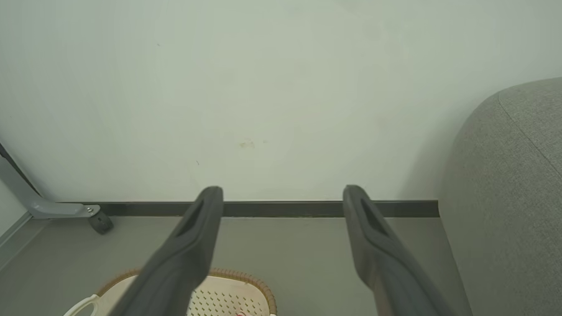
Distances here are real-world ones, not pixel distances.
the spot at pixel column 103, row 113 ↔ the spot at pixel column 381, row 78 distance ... 57.2 cm.
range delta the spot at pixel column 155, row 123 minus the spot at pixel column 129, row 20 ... 11.0 cm.
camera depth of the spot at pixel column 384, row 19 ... 46.3 cm.
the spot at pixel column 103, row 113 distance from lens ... 66.9 cm.
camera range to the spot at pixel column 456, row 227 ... 43.0 cm.
